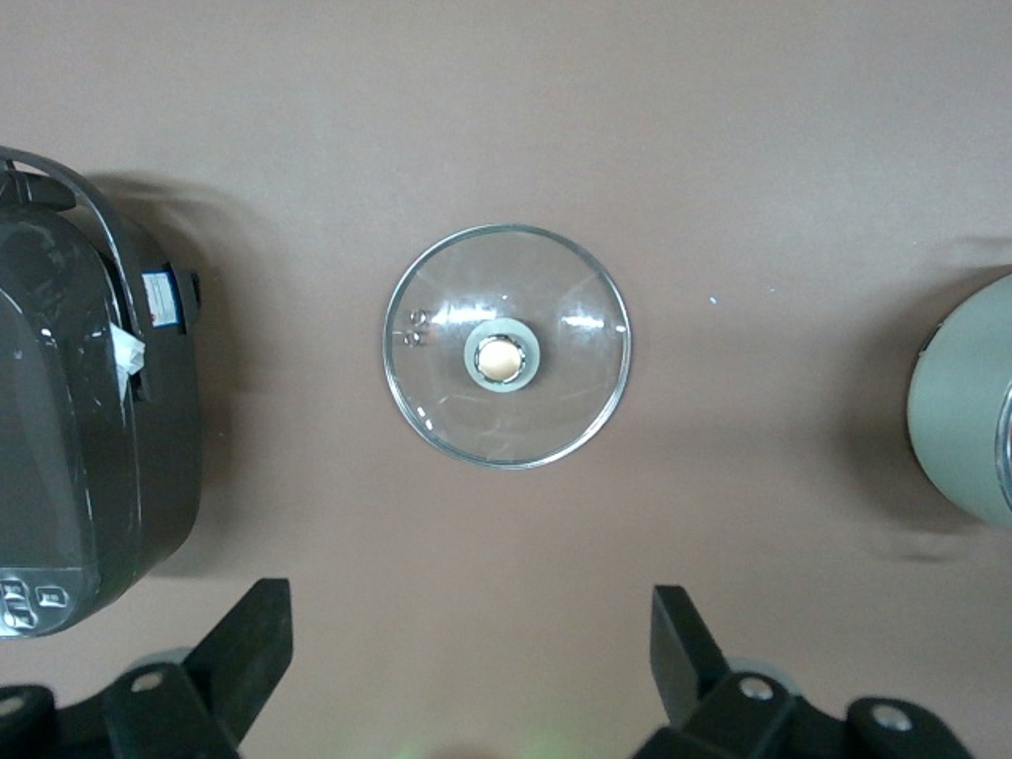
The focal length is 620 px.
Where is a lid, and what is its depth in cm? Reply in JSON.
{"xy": [508, 336], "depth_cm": 54.7}
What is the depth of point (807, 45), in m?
0.538
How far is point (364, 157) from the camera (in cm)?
57.3
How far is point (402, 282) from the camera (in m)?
0.590
